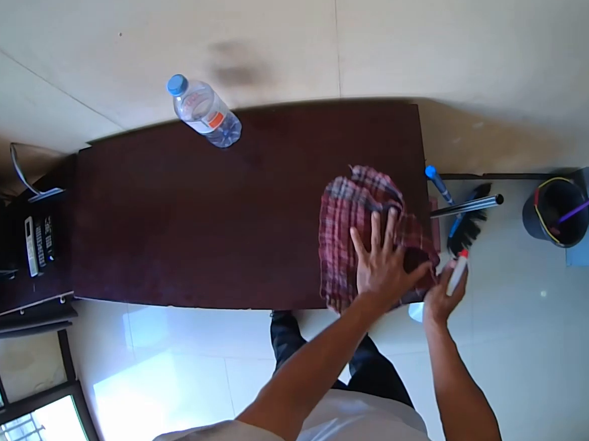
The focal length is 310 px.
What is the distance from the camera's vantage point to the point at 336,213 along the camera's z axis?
1.861 ft

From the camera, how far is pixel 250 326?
7.264 ft

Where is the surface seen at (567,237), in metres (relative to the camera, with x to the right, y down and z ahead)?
(1.208, 0.078, 0.984)

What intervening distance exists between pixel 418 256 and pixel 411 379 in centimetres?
41.4

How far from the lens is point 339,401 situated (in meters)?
0.487

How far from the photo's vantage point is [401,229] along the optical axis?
1.728 ft

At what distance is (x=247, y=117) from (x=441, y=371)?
614 millimetres

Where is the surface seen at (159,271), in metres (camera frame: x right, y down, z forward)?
(-0.305, 0.110, 0.639)

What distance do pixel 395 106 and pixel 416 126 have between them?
6.0 cm

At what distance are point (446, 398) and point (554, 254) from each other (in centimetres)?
120.8

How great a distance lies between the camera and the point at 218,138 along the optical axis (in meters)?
0.616

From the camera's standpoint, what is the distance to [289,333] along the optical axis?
3.737 ft

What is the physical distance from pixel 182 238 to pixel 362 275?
1.263ft

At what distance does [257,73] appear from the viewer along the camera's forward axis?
512mm

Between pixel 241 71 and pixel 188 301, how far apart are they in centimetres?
46.0

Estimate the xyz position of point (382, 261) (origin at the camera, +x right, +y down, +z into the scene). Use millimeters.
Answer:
(153, 72, 524)

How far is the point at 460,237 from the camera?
1.213 meters

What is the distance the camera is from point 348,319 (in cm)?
44.3
